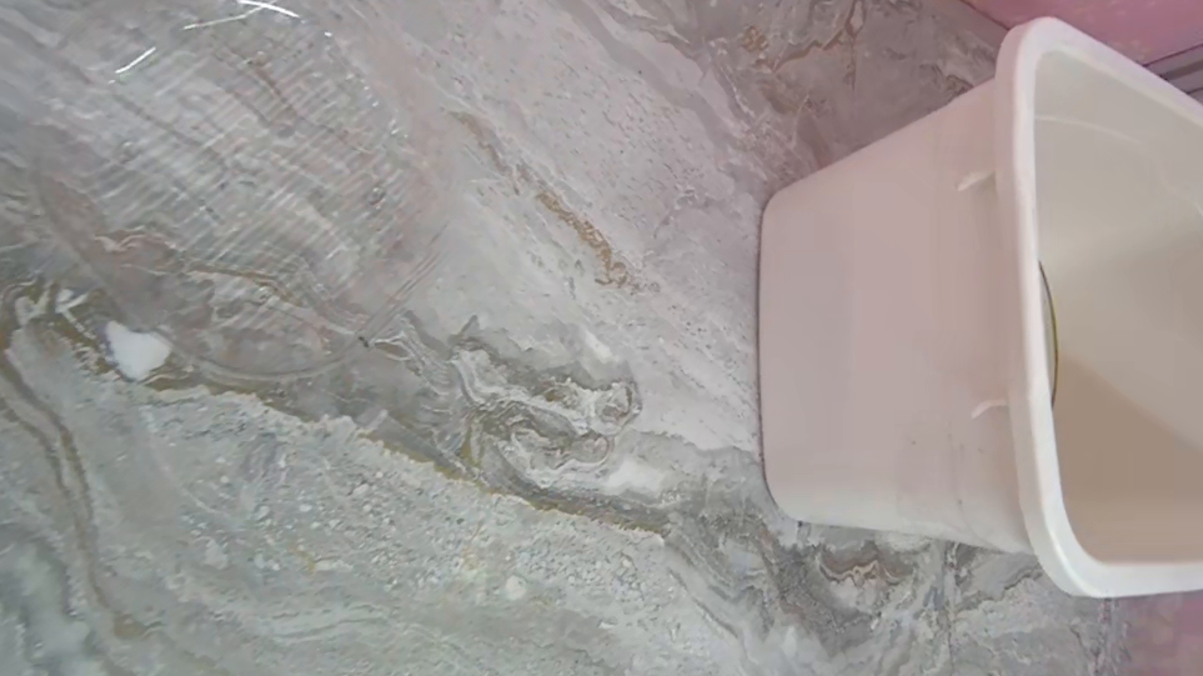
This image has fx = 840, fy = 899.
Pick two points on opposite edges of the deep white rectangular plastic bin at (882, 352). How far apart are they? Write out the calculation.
True size ≈ 21.3 cm
Edge pixels: (1013, 29), (1061, 589)
Size in the image = √((1061 - 1013)² + (589 - 29)²) = 562 px
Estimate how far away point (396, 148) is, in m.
0.37
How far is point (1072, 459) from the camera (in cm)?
61.2
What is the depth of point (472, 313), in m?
0.39
